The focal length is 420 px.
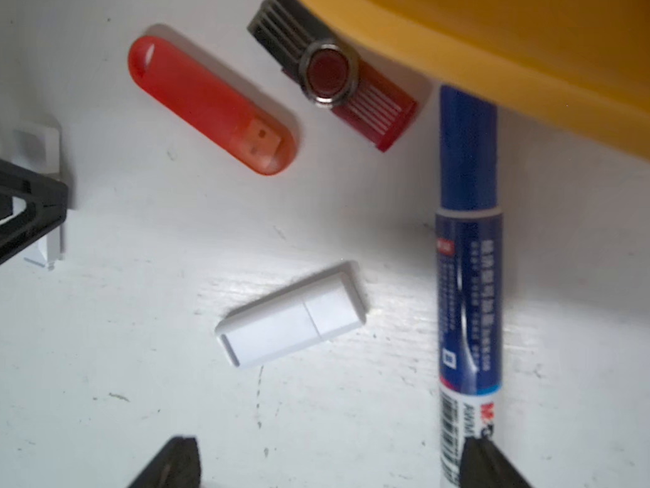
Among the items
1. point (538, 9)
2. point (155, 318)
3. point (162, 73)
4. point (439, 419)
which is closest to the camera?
point (538, 9)

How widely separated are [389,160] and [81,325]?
0.504 feet

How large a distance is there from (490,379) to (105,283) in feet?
0.508

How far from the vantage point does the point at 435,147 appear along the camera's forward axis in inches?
5.16

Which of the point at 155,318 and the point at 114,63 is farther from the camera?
the point at 155,318

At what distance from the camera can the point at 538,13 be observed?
114 mm

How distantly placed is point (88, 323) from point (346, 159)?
0.448 feet

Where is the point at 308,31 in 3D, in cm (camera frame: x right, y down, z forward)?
(-0.5, -5.9, 12.2)

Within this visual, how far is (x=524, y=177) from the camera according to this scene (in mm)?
127

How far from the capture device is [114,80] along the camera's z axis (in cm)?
15.3

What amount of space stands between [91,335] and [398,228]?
0.145m

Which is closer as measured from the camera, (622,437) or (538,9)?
(538,9)

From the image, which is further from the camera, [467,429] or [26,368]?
[26,368]

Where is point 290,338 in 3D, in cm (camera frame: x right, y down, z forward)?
(-1.3, 3.2, 15.6)

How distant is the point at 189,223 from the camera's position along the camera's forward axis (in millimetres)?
164

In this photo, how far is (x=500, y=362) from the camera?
0.439ft

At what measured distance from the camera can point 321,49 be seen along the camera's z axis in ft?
0.400

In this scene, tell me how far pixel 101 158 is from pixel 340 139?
96 mm

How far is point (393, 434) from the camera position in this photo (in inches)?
6.53

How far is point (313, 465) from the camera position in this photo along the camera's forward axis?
0.588ft

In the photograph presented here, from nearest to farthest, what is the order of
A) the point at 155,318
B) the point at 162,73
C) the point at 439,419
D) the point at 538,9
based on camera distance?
the point at 538,9, the point at 162,73, the point at 439,419, the point at 155,318

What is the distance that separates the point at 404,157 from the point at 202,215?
0.260 feet

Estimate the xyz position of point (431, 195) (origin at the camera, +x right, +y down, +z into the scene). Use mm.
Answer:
(34, -15, 136)
